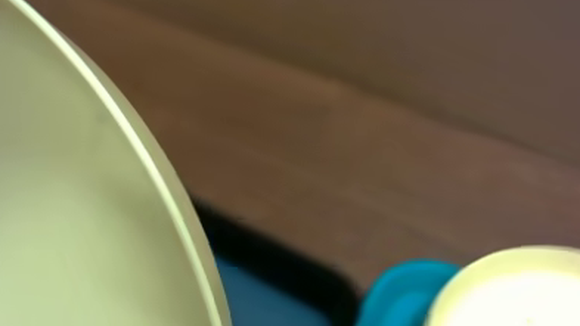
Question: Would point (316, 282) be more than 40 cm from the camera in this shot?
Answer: no

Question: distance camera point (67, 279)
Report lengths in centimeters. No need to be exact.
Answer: Estimated at 10 cm.

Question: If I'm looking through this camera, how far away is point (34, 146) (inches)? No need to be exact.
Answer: 4 in from the camera.

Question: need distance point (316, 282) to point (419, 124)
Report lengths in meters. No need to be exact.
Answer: Estimated: 0.25 m.

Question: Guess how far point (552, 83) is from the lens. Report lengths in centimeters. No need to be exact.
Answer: Its depth is about 45 cm.

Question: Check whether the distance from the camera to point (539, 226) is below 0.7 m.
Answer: yes

